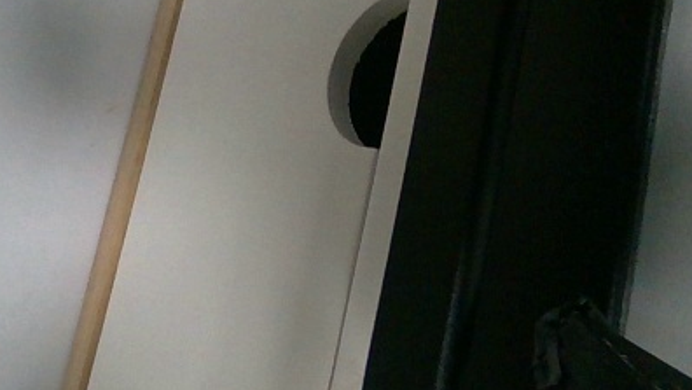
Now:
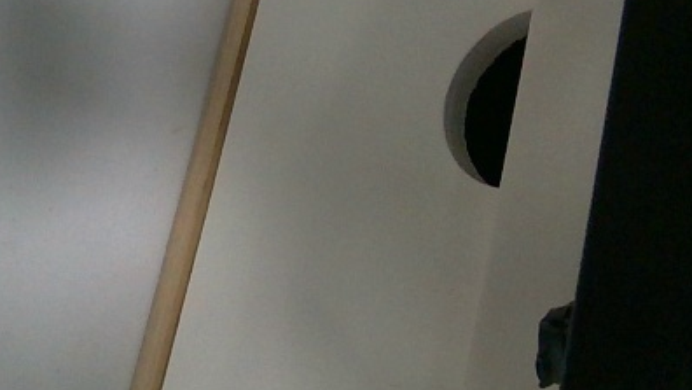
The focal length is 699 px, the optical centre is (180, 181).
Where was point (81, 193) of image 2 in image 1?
[21, 166]
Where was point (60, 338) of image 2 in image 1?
[4, 298]
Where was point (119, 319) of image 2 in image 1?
[60, 281]
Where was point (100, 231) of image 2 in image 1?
[40, 201]
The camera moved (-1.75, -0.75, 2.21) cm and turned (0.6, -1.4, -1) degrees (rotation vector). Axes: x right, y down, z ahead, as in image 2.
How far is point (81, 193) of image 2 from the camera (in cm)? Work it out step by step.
Match in image 1: (21, 166)
Lens distortion: small
With the camera's turn undone = (21, 166) rotated by (-0.6, 1.4, 1) degrees = (39, 171)
Shift in x = 39 - 81 = -42 px
Pixels from centre = 39 - 180 = -141 px
Depth = (focal length * move right - pixels from centre * move ahead) / shift = (699 * (-1.75) - (-141) * 2.21) / (-42) = (-1223.25 - (-311.61)) / (-42) = -911.64 / (-42) = 21.7 cm
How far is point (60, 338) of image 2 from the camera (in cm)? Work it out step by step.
Match in image 1: (4, 298)
Lens distortion: small
With the camera's turn undone = (4, 298) rotated by (-0.6, 1.4, 1) degrees = (20, 302)
Shift in x = 20 - 60 = -40 px
Pixels from centre = 20 - 180 = -160 px
Depth = (focal length * move right - pixels from centre * move ahead) / shift = (699 * (-1.75) - (-160) * 2.21) / (-40) = (-1223.25 - (-353.6)) / (-40) = -869.65 / (-40) = 21.7 cm
